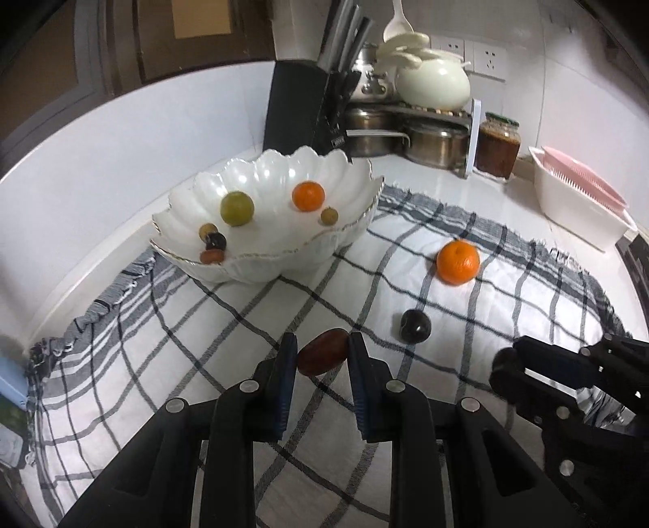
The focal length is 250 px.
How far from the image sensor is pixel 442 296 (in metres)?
0.22

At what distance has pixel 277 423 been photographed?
68mm

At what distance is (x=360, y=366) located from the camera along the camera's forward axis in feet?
0.30

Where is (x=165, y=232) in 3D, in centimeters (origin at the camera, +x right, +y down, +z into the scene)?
(-18.6, -5.3, 25.3)

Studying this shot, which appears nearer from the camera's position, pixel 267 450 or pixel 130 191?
pixel 267 450

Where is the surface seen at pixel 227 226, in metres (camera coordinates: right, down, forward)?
(-0.131, -0.070, 0.325)

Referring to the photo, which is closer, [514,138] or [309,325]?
[309,325]

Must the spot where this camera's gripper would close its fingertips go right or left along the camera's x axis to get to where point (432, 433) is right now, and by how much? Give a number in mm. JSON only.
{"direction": "right", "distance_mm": 31}

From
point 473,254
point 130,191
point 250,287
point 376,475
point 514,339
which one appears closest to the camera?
point 376,475

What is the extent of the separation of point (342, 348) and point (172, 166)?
393 mm

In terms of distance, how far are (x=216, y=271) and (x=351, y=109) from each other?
1.430 feet

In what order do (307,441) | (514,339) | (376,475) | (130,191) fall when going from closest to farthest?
(376,475)
(307,441)
(514,339)
(130,191)

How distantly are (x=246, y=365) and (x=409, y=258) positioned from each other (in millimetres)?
199

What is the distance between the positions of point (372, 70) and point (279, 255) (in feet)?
1.54

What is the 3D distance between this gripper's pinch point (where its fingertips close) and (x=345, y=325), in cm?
8.5

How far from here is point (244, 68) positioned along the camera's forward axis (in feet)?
1.12

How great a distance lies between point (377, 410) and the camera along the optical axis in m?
0.07

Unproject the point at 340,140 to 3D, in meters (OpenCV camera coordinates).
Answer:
(0.034, -0.241, 0.396)

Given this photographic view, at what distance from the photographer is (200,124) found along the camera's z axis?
0.33m

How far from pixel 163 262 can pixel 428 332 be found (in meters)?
0.33

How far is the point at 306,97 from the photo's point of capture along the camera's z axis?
0.31 metres

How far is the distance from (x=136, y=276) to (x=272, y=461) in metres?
0.30

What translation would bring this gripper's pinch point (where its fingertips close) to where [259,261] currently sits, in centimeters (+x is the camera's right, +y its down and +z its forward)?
(-4.7, -4.6, 5.3)

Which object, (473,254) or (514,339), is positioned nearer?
(514,339)

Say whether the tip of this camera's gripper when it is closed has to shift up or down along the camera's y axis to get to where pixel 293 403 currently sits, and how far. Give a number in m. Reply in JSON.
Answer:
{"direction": "down", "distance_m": 0.059}

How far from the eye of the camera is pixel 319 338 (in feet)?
0.40

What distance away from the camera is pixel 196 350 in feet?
0.66
